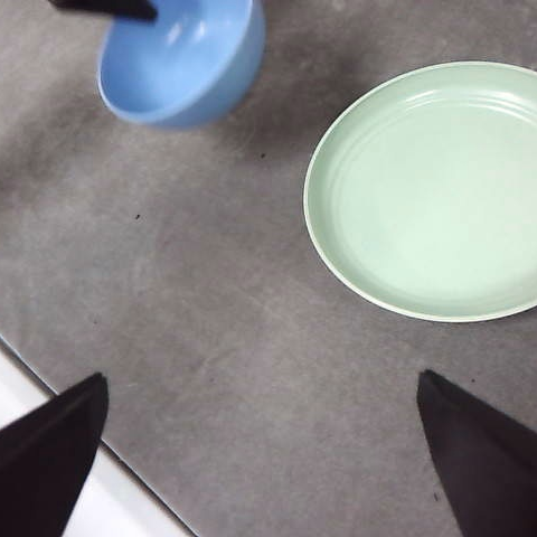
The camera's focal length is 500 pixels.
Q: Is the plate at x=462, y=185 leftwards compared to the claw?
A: Nope.
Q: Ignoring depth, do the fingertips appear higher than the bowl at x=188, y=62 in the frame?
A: Nope.
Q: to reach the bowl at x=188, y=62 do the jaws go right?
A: Nope.
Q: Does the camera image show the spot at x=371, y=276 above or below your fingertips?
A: Above.
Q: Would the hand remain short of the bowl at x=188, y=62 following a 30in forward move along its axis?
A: Nope.
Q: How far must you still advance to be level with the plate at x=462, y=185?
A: 0.250m.
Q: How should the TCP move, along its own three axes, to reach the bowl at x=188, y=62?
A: Left by 0.062m, up by 0.079m, forward by 0.348m.
